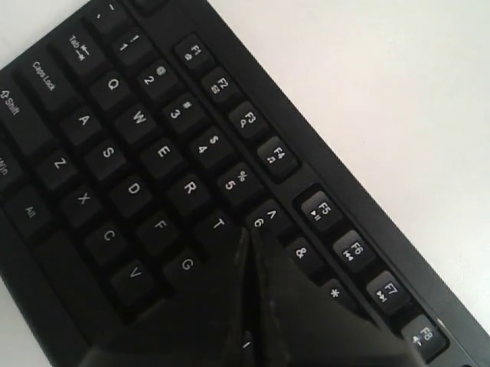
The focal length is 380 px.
the keyboard at pixel column 150, row 141 sideways distance from gripper: left by 0.041 m
Tool tip up/down in camera frame to the keyboard at pixel column 150, row 141: up
